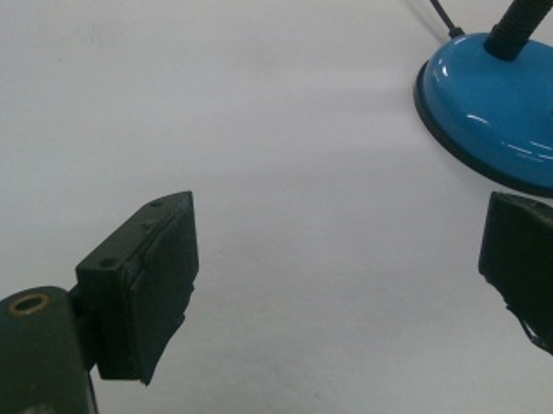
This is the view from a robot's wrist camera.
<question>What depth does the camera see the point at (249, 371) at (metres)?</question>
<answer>Its depth is about 0.138 metres.</answer>
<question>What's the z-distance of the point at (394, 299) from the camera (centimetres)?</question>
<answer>It's 15.9 centimetres away.</answer>
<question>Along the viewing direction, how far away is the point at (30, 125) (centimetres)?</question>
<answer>The point at (30, 125) sits about 20.2 centimetres away.</answer>
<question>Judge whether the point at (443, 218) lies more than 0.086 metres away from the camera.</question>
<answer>yes</answer>
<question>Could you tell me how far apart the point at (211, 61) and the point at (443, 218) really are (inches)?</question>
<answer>roughly 6.9 inches</answer>
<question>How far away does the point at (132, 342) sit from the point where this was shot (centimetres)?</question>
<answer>Somewhere near 6.9 centimetres.</answer>
